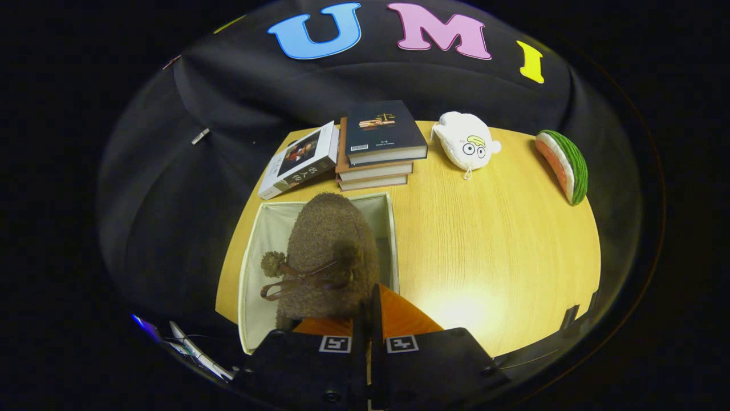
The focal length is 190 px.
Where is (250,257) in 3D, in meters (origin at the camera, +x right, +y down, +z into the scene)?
(-0.167, 0.072, 0.215)

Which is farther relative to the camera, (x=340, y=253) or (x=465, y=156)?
(x=465, y=156)

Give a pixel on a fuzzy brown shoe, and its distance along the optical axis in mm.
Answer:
[331, 251], 130 mm

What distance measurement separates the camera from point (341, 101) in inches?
22.46

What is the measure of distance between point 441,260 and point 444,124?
0.376 meters

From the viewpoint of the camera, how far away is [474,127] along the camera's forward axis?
1.196 ft

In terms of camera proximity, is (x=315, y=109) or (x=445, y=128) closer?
(x=445, y=128)

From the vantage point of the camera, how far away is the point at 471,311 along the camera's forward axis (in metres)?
0.262

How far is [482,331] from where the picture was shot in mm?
231

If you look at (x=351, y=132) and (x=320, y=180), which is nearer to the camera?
(x=351, y=132)

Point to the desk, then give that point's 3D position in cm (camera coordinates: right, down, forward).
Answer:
[484, 251], at (23.1, 8.9, 32.0)

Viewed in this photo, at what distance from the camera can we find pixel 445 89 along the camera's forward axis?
0.493 metres

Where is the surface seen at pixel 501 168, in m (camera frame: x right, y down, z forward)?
(0.371, -0.145, 0.422)

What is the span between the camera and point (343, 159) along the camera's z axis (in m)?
0.394

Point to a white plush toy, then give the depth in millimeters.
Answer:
(468,148), 371 millimeters

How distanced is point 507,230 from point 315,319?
412 millimetres

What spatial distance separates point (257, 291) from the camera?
203 millimetres

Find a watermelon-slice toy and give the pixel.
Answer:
(564, 166)

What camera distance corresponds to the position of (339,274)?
0.119 metres

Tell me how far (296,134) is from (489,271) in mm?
818

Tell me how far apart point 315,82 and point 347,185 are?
478mm

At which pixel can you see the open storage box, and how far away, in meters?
(251, 274), 0.207 meters

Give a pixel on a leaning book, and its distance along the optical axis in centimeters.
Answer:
(299, 163), 41.5 centimeters
